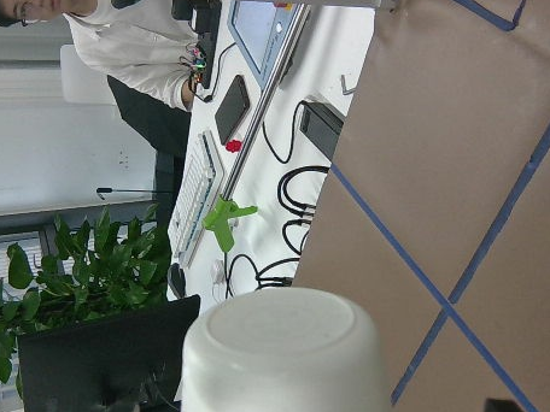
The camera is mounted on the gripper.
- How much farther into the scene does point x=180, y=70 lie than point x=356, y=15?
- around 89.8 cm
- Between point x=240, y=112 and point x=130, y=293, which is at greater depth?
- point x=130, y=293
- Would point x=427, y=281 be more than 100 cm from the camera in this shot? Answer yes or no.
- no
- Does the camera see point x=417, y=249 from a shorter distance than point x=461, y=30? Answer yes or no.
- no
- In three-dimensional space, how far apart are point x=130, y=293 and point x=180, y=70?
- around 147.7 cm
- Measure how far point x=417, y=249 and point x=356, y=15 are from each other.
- around 33.7 cm
